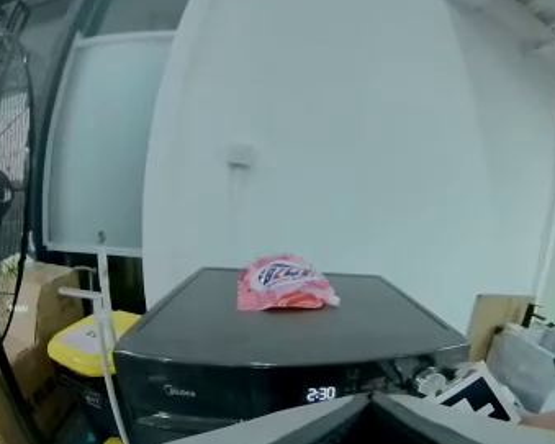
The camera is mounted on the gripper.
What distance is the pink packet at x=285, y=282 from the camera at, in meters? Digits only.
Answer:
0.559
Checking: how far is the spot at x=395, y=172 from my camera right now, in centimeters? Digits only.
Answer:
107.8
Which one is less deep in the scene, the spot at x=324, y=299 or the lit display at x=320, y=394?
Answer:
lit display at x=320, y=394
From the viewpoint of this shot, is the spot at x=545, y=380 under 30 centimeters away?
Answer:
no
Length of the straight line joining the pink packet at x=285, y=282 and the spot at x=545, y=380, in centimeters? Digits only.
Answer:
148.0
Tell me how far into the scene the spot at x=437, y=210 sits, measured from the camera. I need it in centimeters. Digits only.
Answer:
108.5
